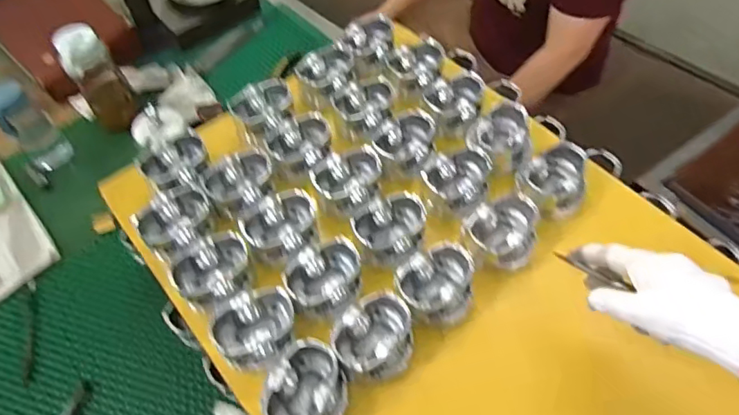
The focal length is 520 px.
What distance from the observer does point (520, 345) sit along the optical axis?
0.538 metres

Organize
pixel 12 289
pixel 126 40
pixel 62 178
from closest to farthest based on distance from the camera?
pixel 12 289
pixel 62 178
pixel 126 40

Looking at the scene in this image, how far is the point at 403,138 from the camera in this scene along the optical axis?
2.173ft

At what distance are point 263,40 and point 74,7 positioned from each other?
13.89 inches

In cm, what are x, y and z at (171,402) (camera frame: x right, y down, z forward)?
(-25.5, 25.2, 67.6)

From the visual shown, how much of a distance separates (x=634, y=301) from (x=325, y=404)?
27.8cm

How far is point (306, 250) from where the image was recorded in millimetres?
552

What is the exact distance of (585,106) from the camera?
2.118 meters

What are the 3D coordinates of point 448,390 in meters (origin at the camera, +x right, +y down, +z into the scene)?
(0.077, 0.178, 0.510)

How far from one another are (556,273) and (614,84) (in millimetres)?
1722

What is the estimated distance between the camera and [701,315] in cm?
40.0

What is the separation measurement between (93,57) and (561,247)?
72.9cm

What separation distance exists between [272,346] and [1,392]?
435 millimetres

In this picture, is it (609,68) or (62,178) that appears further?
(609,68)

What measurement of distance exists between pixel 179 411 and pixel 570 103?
6.367ft

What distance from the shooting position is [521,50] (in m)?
0.992

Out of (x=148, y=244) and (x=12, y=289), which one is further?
(x=12, y=289)

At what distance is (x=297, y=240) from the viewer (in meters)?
0.574

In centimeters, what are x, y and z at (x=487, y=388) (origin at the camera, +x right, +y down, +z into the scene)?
(11.6, 17.7, 51.2)

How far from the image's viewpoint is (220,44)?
1019mm

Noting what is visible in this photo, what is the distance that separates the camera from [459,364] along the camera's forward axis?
526 millimetres

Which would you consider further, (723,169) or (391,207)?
(723,169)

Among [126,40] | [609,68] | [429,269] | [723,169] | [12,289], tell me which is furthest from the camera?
[609,68]
